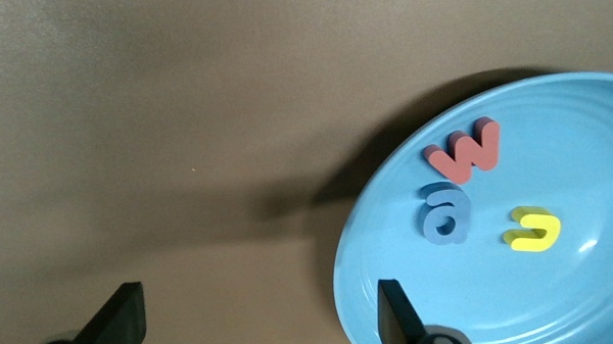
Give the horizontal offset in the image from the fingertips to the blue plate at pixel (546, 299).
Right 0.164 m.
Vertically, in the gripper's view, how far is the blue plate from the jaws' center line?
Down 0.041 m.
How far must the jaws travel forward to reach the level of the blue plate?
0.062 m.
